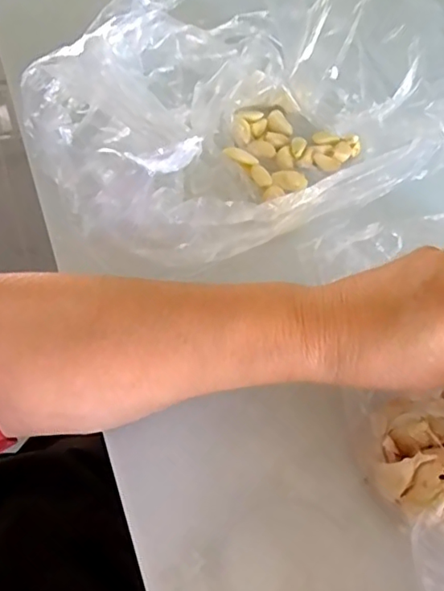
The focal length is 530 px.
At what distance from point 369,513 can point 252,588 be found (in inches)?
2.64

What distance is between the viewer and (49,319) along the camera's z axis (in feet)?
0.834

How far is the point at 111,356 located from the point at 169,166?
0.096 m

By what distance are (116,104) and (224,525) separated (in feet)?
0.738

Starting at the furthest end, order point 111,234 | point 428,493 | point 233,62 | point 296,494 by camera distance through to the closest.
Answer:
1. point 233,62
2. point 111,234
3. point 296,494
4. point 428,493

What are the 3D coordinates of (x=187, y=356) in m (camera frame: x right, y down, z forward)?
(-0.016, 0.027, 0.241)

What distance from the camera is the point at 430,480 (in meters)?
0.244

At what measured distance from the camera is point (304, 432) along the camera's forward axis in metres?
0.285

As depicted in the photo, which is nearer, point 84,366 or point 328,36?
point 84,366

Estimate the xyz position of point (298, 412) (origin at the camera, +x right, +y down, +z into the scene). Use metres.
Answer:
(0.042, 0.064, 0.291)

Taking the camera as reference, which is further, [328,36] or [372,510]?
[328,36]

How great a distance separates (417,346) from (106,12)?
13.21 inches

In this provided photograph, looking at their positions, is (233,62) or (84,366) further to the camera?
(233,62)

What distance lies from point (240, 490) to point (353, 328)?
0.103m

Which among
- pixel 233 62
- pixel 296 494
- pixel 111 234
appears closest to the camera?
pixel 296 494

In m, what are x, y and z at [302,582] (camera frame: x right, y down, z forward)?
(0.037, 0.132, 0.245)

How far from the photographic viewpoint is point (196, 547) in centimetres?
25.0

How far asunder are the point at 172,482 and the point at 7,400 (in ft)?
0.289

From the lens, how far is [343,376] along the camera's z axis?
23.9 centimetres

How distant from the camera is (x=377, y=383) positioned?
0.235 meters

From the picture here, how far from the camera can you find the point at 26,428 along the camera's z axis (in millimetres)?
259

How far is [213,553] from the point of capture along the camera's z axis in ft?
0.819

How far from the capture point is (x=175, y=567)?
0.799 ft
